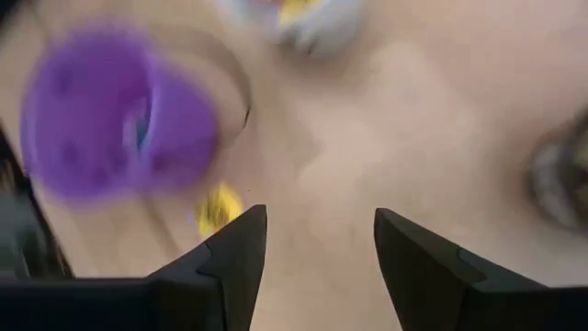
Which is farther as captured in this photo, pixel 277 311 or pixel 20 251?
pixel 20 251

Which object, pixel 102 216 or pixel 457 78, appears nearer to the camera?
pixel 457 78

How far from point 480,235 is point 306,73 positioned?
0.258 metres

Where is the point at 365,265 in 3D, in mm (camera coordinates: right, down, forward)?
(75, 107, 323)

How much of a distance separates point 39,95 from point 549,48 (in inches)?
20.62

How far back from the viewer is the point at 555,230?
273mm

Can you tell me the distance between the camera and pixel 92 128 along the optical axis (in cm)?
37.4

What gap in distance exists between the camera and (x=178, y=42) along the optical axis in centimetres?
42.4

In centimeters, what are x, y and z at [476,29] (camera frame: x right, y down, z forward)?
(18.7, -14.2, 30.6)

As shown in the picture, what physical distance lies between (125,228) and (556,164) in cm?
50.0

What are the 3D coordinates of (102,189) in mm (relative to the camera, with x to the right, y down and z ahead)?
(-235, 28, 358)

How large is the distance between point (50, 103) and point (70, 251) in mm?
251

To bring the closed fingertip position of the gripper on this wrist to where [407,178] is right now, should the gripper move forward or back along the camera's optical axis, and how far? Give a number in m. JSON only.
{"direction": "forward", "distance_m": 0.208}

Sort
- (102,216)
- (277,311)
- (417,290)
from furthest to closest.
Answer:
(102,216), (277,311), (417,290)

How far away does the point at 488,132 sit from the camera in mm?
296

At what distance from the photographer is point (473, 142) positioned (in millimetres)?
299

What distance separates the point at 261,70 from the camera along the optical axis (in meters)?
0.380

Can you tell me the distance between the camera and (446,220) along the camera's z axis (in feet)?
0.991

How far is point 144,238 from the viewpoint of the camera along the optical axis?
0.415 meters

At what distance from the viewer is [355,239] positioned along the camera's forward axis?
329 mm

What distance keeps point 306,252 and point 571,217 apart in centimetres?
23.8

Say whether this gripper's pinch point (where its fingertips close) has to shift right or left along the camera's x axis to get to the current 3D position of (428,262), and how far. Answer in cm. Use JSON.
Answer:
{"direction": "right", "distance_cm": 2.1}

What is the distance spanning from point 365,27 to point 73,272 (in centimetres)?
54.1

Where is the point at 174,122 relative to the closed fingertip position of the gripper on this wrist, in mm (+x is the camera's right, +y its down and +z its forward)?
(-130, -62, 181)

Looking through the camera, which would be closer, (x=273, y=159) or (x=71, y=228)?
(x=273, y=159)

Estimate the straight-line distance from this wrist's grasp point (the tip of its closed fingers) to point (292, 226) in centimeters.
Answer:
24.8

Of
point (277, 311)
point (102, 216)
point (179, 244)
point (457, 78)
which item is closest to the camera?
point (457, 78)
